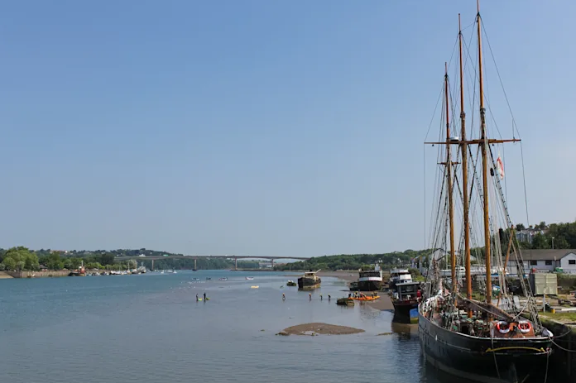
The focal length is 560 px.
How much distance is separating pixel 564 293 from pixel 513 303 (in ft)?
120

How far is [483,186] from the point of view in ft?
112

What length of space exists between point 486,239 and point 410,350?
13.4m

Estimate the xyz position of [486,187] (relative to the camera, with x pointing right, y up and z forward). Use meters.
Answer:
(12.20, 0.25, 34.24)

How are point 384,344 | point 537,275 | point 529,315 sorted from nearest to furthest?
point 529,315, point 384,344, point 537,275

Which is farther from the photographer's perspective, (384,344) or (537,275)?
(537,275)

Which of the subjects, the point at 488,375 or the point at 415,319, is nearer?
the point at 488,375

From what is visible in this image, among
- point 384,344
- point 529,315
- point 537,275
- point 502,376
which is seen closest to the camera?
point 502,376

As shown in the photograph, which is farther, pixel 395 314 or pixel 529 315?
pixel 395 314

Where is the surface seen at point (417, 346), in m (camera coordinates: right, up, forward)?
(10.29, -12.28, 44.44)

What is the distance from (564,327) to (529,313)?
2573 mm

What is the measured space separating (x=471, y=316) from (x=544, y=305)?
5.64 metres

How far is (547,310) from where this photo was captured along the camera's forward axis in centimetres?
3919

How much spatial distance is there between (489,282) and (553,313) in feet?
27.1

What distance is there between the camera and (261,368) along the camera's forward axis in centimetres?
3666

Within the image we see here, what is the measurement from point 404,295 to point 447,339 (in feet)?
115

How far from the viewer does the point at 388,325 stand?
57.5 metres

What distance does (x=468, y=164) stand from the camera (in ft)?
131

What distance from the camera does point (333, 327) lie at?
55.3m

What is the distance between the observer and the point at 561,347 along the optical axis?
1085 inches

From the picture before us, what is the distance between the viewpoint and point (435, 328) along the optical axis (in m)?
34.0

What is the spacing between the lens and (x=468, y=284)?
3874 centimetres

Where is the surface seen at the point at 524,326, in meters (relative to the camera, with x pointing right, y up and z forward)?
(12.10, -6.91, 28.51)
